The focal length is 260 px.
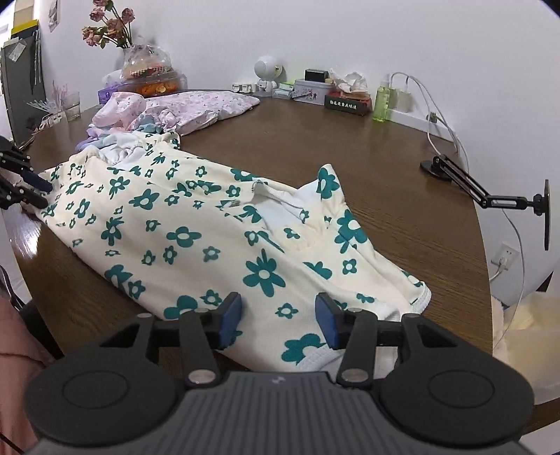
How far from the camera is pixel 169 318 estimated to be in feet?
0.47

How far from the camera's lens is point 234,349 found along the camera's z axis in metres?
0.13

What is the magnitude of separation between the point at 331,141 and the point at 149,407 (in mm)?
437

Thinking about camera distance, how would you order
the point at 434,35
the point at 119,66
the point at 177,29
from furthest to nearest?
1. the point at 119,66
2. the point at 177,29
3. the point at 434,35

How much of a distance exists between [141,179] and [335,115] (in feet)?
1.53

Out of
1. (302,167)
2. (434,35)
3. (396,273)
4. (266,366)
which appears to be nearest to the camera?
(266,366)

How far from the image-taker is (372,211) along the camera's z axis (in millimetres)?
265

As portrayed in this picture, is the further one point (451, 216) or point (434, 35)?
point (434, 35)

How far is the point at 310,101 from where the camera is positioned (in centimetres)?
64.6

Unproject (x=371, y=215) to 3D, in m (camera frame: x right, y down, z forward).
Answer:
(0.097, -0.020, 0.261)

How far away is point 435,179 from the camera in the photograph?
13.35 inches

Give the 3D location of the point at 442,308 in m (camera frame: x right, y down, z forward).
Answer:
(0.130, 0.059, 0.173)

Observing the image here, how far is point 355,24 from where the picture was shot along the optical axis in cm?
50.3

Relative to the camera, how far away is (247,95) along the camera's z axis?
0.73 metres

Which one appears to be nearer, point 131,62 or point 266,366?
point 266,366

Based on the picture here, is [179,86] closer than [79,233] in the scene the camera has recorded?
No

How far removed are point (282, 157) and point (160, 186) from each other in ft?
0.57

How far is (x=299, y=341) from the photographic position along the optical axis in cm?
13.0

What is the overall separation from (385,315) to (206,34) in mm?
1015

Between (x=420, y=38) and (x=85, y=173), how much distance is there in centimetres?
75.2

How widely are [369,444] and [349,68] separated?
76.5 cm

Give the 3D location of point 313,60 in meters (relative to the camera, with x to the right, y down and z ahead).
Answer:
(0.099, -0.502, 0.630)

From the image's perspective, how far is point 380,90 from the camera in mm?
522
